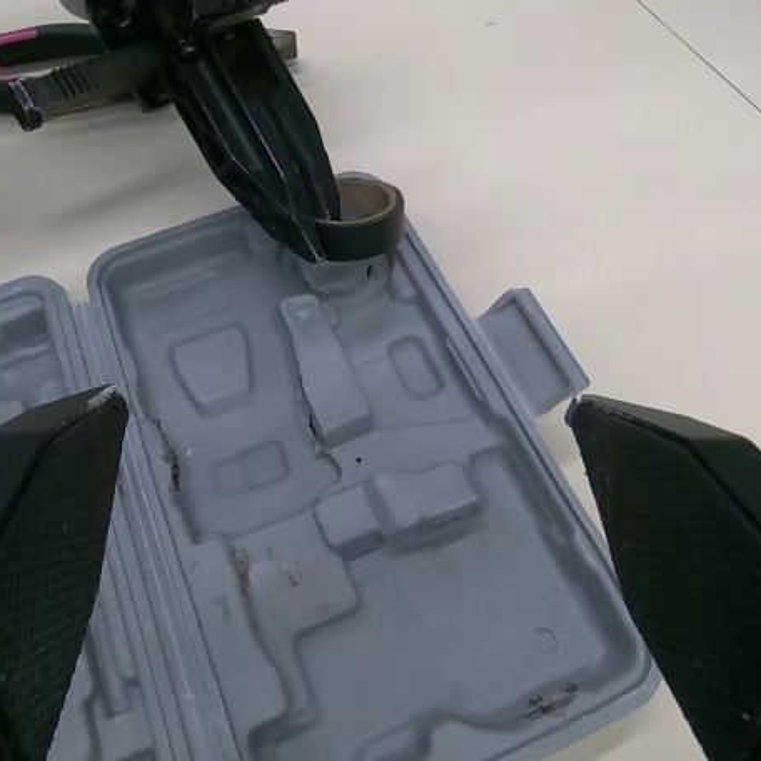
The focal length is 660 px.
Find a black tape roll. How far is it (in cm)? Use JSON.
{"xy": [371, 227], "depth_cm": 20.6}
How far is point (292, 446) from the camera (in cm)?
22.1
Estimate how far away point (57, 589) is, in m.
0.07
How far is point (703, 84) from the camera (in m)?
0.30
